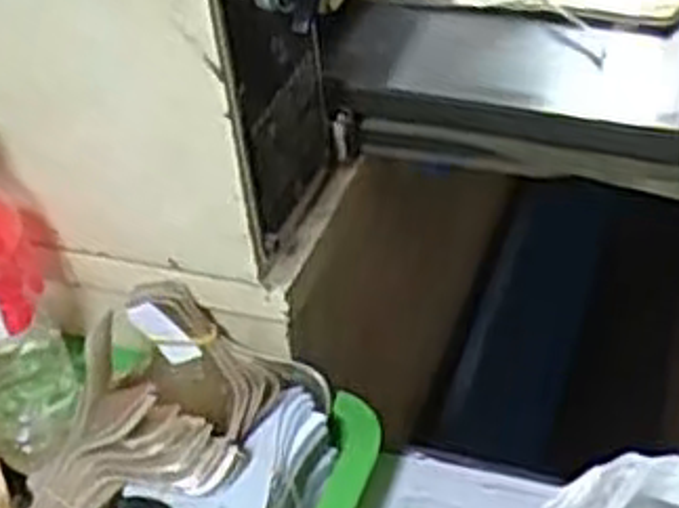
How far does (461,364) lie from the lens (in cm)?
181.4

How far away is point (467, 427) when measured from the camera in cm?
187.3

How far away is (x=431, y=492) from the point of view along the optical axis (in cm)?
64.6

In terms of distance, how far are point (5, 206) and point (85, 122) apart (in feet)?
0.225

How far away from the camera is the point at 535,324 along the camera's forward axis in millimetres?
1778

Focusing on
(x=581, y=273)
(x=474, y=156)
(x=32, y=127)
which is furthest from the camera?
(x=581, y=273)

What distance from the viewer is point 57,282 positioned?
673 mm

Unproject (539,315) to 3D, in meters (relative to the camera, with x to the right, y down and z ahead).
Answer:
(0.299, 0.092, 1.769)

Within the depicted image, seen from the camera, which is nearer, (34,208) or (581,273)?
(34,208)

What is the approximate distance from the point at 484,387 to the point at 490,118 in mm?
1224

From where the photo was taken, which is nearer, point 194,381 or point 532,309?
point 194,381

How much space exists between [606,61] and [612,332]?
3.771ft

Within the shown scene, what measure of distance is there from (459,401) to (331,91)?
124.3 cm

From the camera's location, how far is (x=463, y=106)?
656 millimetres

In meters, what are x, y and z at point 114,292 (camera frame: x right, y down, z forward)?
(-0.121, 0.022, 0.659)

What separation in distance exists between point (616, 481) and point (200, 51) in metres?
0.264

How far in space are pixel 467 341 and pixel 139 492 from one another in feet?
4.067

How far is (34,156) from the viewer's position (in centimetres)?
61.9

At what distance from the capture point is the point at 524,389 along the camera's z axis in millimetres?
1830

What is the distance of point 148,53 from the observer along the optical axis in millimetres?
543

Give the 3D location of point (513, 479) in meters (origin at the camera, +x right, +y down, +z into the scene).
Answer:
(0.094, 0.122, 0.635)

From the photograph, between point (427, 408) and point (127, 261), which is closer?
point (127, 261)

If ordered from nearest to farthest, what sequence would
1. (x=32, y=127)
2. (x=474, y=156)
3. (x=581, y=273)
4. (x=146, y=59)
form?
(x=146, y=59)
(x=32, y=127)
(x=474, y=156)
(x=581, y=273)
